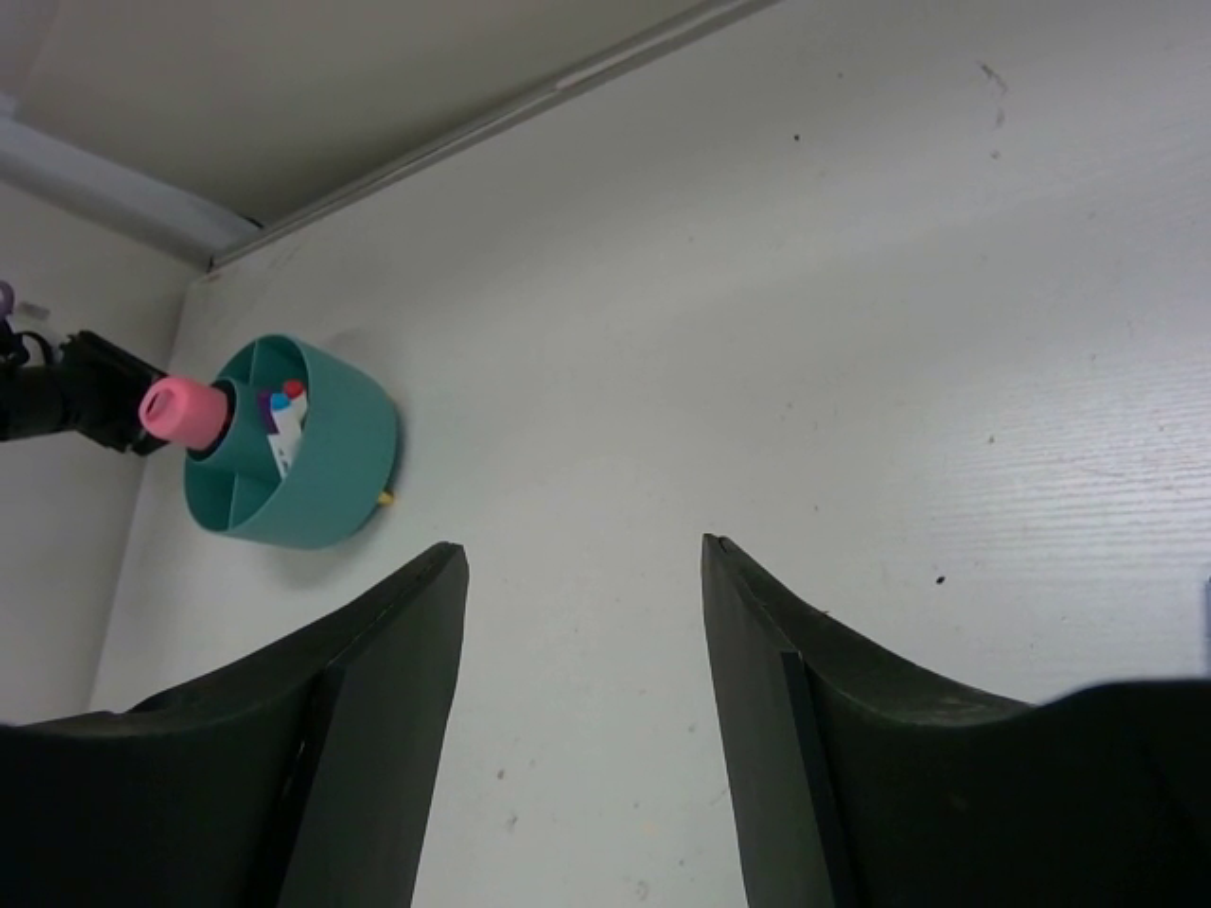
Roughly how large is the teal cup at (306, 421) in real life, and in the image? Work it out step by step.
Real size ~ 13.3 cm
Opposite edges: (261, 541), (331, 356)
Size in pixels = sqrt((331 - 261)**2 + (541 - 356)**2) = 198 px
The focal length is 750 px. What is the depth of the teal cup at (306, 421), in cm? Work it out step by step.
Depth = focal length * real size / size in pixels = 750 * 13.3 / 198 = 50.4 cm
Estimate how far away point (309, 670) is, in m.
0.084
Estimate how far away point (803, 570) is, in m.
0.375
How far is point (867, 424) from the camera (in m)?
0.378
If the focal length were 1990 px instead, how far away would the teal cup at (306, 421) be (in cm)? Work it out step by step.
Depth = focal length * real size / size in pixels = 1990 * 13.3 / 198 = 133.7 cm
